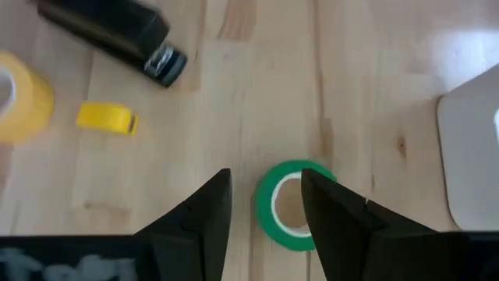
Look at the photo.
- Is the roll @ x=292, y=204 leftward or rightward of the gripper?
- To bring the tool in line with the roll @ x=292, y=204, nudge it right.
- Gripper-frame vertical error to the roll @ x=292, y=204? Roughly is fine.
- Seen from the wrist camera, the roll @ x=292, y=204 sits off the gripper axis vertically, at 5 centimeters down.
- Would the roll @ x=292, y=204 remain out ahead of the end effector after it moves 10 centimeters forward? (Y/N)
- N
